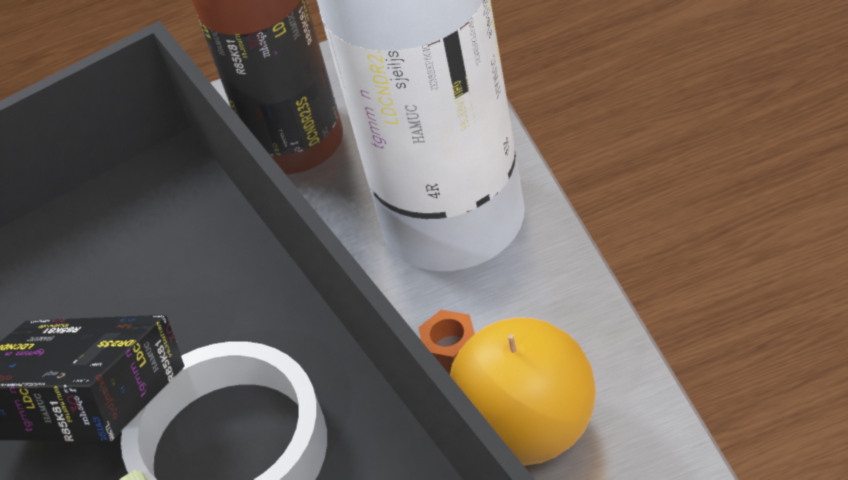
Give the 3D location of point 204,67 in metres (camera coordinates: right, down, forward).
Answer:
(-0.339, -0.266, 2.255)

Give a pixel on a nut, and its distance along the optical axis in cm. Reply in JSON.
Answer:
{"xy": [443, 329], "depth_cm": 71.0}

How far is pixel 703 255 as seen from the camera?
1.853m

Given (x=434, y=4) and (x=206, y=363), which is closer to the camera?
(x=434, y=4)

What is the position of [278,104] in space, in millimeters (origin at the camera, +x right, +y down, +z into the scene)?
(-76, -71, 767)

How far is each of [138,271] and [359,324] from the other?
0.150 meters

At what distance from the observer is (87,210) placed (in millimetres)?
809

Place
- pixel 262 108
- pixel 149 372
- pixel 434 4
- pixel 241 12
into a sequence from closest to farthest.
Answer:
1. pixel 434 4
2. pixel 149 372
3. pixel 241 12
4. pixel 262 108

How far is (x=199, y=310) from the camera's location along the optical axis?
74.8cm

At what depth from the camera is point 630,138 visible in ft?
6.588

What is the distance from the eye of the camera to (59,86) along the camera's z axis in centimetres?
77.6

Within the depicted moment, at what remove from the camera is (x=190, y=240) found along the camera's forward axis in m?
0.781

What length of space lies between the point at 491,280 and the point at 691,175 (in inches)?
49.56

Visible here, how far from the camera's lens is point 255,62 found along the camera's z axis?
0.744 meters

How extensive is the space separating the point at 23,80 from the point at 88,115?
1.585 m

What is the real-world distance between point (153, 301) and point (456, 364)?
19.4cm

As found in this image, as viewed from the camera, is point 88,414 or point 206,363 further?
point 206,363

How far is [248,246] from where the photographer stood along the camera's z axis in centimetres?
77.1
